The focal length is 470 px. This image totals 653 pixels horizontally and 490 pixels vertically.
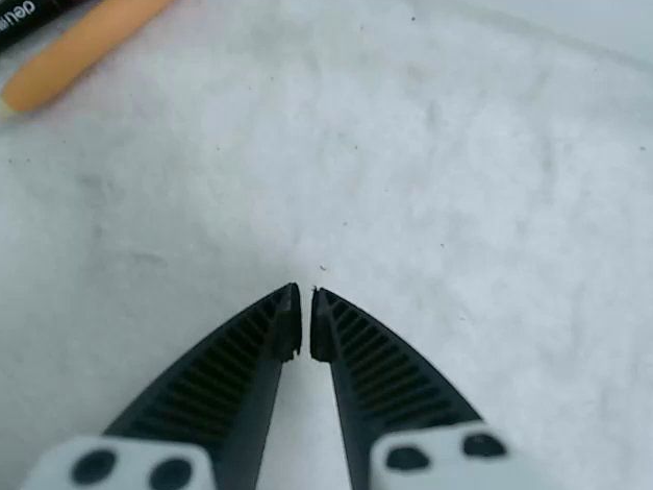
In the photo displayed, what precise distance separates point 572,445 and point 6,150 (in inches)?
8.97

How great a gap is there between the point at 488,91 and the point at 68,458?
0.181m

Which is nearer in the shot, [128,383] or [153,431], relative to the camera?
[153,431]

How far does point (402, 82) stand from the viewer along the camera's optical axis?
186 mm

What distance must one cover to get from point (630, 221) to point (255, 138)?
0.488 ft

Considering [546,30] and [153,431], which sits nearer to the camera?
[153,431]

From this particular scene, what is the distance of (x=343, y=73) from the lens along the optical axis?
0.604ft

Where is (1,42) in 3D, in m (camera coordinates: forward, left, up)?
(0.166, 0.115, 0.072)

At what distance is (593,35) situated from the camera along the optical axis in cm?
18.8

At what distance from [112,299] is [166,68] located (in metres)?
0.088

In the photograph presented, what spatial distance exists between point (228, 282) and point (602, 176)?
15.0 cm

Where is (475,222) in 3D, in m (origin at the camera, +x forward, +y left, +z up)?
(0.179, -0.057, 0.009)

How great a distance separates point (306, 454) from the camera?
0.162 metres

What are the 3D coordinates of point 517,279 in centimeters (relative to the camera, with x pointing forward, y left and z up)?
(17.6, -7.2, -1.3)

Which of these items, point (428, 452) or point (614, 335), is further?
point (614, 335)

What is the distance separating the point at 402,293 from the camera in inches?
6.77

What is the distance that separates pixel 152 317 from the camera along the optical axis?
164mm

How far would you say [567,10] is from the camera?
18.7 centimetres

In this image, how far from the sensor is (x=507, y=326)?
173 mm

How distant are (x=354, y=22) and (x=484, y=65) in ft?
0.180

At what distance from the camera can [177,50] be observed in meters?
0.180
